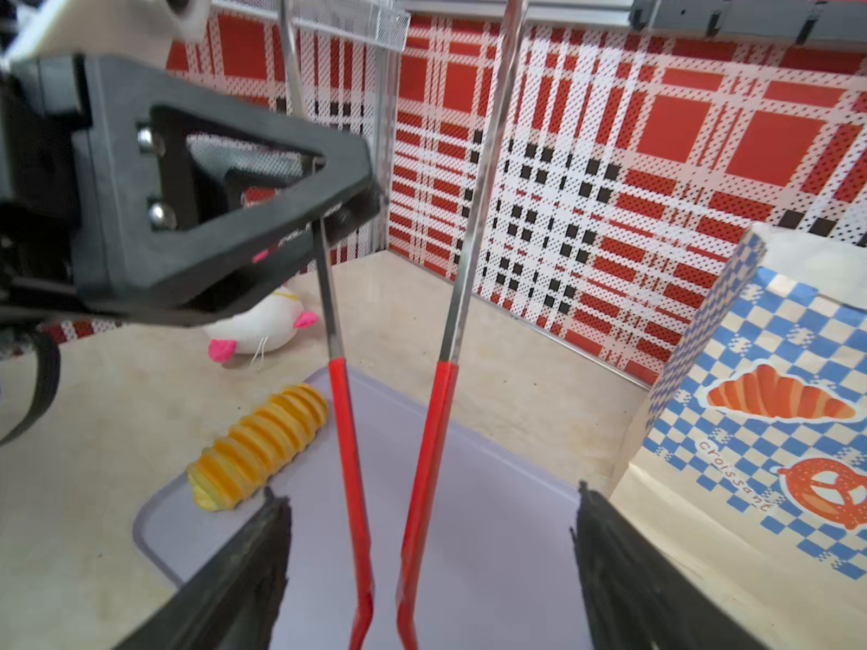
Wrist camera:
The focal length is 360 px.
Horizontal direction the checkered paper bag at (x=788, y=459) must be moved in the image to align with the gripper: left.
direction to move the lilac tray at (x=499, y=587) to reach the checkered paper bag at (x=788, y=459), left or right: right
